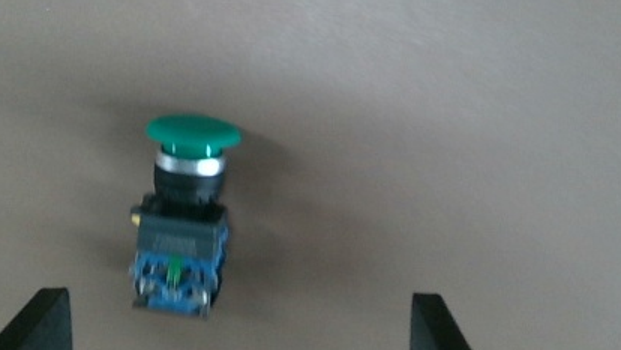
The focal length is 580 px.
- lateral correction for the button at x=183, y=214: left
- the button at x=183, y=214 depth: 237 mm
- the button at x=183, y=214 above/below tool axis (wrist cam): up 3 mm
